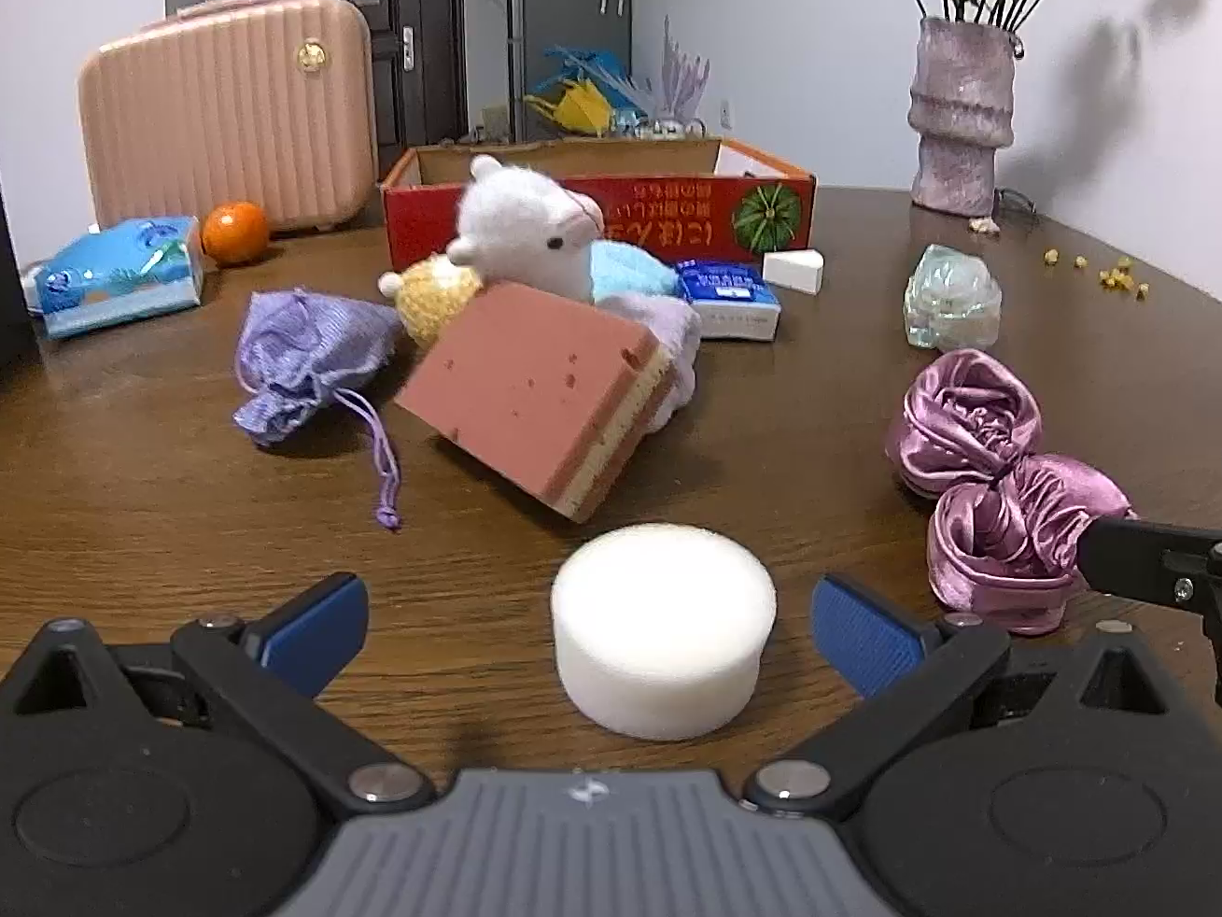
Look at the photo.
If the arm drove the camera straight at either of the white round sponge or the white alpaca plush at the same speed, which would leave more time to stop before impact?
the white alpaca plush
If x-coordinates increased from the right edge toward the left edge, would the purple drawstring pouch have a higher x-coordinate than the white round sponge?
yes
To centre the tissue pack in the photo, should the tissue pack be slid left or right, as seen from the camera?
right
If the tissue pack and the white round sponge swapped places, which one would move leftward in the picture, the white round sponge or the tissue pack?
the white round sponge
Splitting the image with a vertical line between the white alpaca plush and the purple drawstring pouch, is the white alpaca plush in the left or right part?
right
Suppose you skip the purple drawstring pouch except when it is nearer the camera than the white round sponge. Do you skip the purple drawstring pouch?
yes
